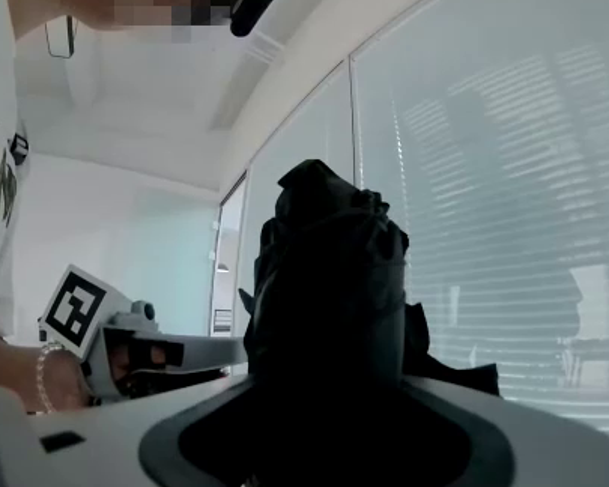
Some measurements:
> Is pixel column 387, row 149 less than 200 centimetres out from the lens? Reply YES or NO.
YES
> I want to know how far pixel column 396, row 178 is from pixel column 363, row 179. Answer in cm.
Approximately 14 centimetres.
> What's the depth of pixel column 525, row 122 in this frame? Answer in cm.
Its depth is about 32 centimetres.
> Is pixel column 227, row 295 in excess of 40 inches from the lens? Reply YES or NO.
YES
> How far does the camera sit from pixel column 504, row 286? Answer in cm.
Around 33 centimetres.
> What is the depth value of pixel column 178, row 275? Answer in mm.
Approximately 2148 millimetres.
